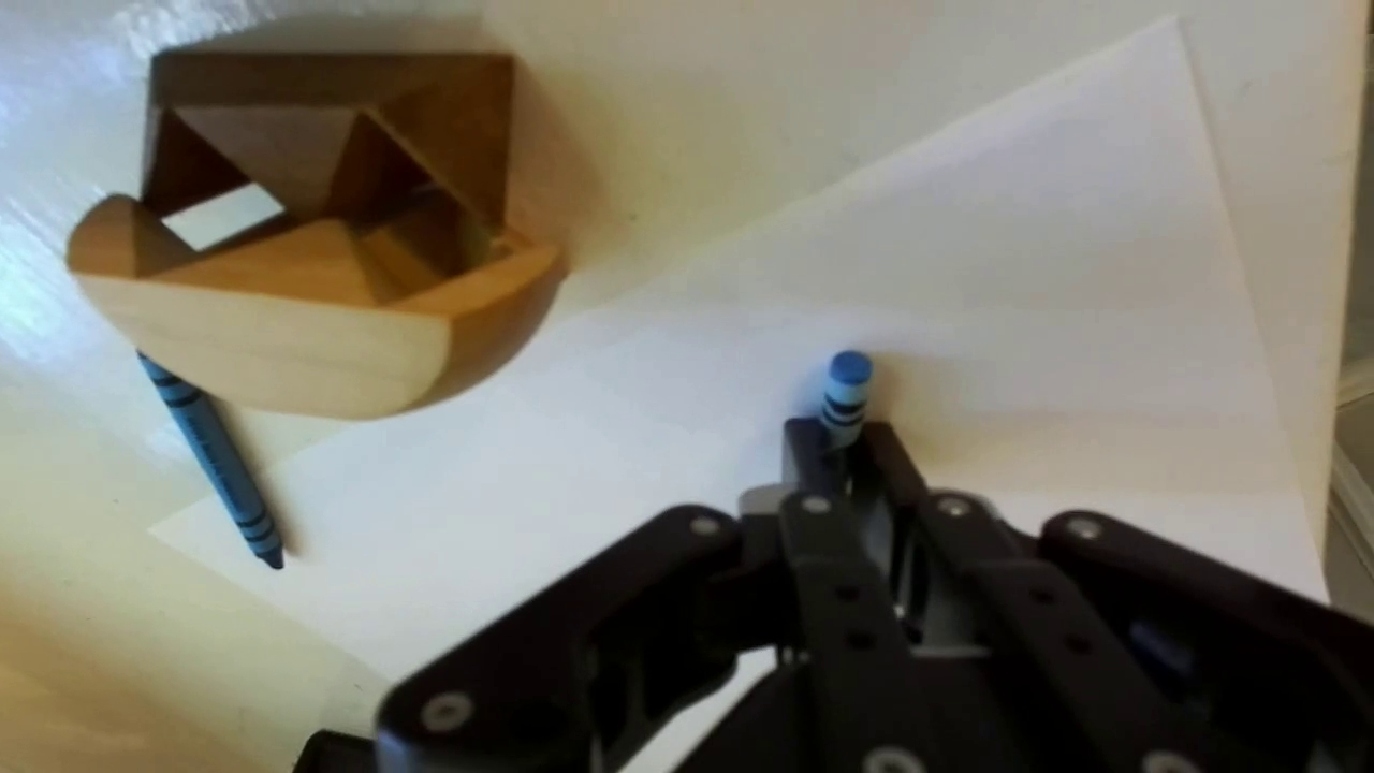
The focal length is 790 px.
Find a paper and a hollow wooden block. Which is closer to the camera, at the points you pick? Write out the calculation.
Paper: at (1096, 267), depth ~ 13.5 cm
Hollow wooden block: at (267, 344), depth ~ 11.4 cm
Depths: 11.4 < 13.5
Answer: hollow wooden block
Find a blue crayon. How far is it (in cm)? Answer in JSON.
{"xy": [847, 392], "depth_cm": 15.3}
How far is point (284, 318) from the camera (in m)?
0.110
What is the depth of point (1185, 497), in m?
0.169
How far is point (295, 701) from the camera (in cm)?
30.8
